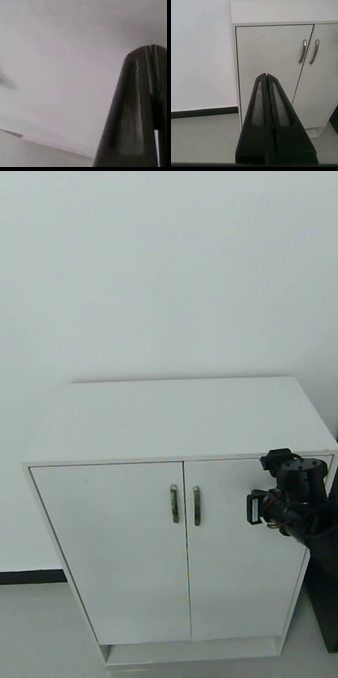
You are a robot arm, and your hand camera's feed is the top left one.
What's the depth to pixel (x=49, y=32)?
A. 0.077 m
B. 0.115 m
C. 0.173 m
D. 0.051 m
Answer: C
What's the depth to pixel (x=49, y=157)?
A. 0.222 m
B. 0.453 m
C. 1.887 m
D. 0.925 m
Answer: D
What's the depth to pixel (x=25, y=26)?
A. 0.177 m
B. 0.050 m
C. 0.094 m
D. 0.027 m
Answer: A
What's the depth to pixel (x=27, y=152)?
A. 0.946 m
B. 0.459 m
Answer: A
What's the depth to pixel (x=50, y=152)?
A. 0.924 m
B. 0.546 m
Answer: A
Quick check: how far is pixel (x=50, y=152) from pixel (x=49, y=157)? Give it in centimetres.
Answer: 1.7 cm
